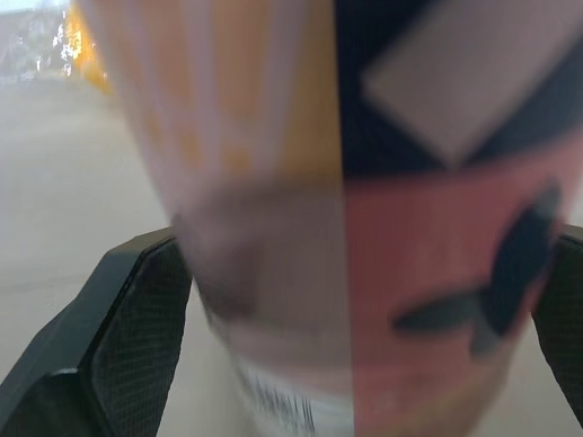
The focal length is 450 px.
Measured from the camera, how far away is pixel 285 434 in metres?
0.075

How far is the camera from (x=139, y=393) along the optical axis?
6.7cm

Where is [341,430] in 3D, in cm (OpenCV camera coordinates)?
(0.8, 3.4, 6.9)

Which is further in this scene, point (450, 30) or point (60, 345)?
point (60, 345)

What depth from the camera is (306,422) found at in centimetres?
7.1

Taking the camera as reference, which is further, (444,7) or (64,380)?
(64,380)

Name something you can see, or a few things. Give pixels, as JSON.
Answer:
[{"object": "tube", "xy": [405, 121]}]

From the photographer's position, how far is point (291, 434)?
7.4cm

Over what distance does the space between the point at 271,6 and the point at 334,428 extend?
0.062m

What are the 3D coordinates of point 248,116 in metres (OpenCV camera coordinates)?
(-0.004, -0.009, 0.041)

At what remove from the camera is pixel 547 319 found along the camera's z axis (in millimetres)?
75

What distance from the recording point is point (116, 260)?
0.232 feet

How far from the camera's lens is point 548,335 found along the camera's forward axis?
0.075m

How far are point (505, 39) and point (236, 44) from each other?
2.5 cm

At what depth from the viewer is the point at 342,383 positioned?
0.202 ft

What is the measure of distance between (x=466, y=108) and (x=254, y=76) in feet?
0.069
